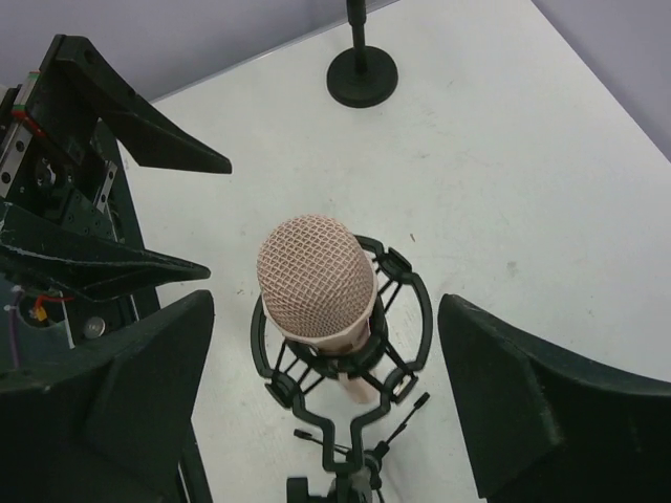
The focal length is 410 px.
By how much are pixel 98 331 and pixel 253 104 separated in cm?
40.0

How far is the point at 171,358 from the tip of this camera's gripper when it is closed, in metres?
0.057

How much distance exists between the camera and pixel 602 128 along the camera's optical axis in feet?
1.855

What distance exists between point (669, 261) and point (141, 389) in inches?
23.91

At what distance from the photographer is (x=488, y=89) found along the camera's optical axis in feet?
1.993

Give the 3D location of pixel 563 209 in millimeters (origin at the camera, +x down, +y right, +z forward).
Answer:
(-53, 300, 534)

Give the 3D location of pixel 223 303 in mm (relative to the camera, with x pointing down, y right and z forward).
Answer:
(70, -144, 545)

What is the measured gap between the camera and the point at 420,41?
65.2 centimetres

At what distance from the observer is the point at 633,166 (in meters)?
0.542

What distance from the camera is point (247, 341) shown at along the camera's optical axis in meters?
0.524

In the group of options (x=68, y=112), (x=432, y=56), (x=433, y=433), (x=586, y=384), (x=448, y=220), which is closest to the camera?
(x=586, y=384)

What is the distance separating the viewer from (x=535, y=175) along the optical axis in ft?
1.817

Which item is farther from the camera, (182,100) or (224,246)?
(182,100)

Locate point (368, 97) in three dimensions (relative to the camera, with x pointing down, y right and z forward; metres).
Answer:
(-0.226, 0.052, 0.612)

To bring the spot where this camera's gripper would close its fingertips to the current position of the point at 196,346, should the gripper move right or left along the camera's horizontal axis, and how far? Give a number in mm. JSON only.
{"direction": "left", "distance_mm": 40}

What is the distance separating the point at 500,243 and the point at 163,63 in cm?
59.9

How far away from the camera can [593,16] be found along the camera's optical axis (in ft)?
1.867

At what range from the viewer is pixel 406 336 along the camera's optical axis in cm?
50.3

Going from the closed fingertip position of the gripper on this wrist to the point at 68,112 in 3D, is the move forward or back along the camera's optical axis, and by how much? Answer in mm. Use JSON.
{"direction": "forward", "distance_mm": 97}

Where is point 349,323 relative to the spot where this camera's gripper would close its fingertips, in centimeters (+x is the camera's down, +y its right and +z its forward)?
(1.1, 1.0, 2.0)

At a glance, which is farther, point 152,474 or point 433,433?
point 433,433

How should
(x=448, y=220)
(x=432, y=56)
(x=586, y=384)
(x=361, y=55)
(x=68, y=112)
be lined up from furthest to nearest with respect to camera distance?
(x=432, y=56) > (x=361, y=55) > (x=448, y=220) > (x=68, y=112) > (x=586, y=384)

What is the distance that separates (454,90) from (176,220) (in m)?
0.452

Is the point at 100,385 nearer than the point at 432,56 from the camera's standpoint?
Yes

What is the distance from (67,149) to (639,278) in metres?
0.594

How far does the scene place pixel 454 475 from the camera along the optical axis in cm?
44.8

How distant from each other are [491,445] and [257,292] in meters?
0.464
